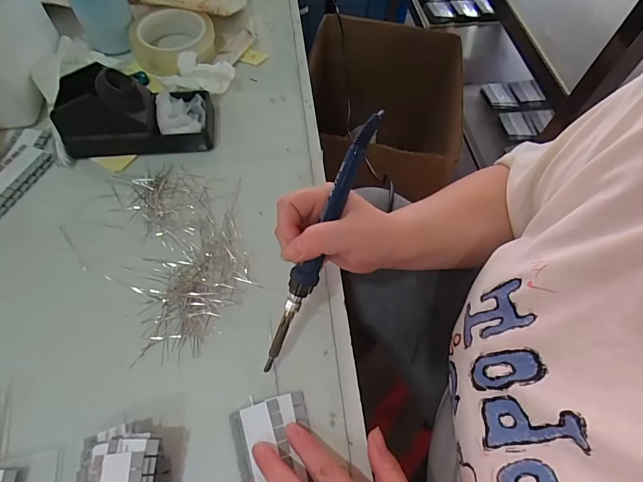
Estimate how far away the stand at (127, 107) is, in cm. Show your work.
Edges: (50, 113), (212, 102)
Real span across the line of sight ≈ 17.3 cm
Span in pixels = sqrt((212 - 50)^2 + (113 - 102)^2) = 162 px
Focal length ≈ 390 px
Depth = focal length * real span / span in pixels = 390 * 17.3 / 162 = 41.6 cm
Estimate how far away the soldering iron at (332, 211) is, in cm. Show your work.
Edges: (366, 121), (267, 373)
Real span across the line of sight ≈ 20.8 cm
Span in pixels = sqrt((366 - 267)^2 + (373 - 121)^2) = 271 px
Depth = focal length * real span / span in pixels = 390 * 20.8 / 271 = 29.9 cm
